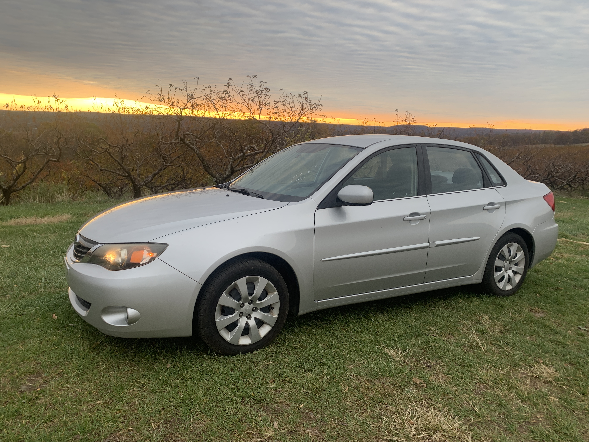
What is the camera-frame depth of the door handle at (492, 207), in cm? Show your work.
Opposite edges: (483, 207), (500, 205)
Actual size across the line of sight ≈ 14.9 cm
Apparent size = √((500 − 483)² + (207 − 205)²) = 17 px
Focal length ≈ 440 px
Distance from the camera = focal length × actual size ÷ apparent size = 440 × 14.9 ÷ 17 = 385.6 cm
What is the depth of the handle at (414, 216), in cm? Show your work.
Opposite edges: (403, 217), (426, 216)
Actual size across the line of sight ≈ 17.4 cm
Apparent size = √((426 − 403)² + (217 − 216)²) = 23 px
Distance from the camera = focal length × actual size ÷ apparent size = 440 × 17.4 ÷ 23 = 332.9 cm
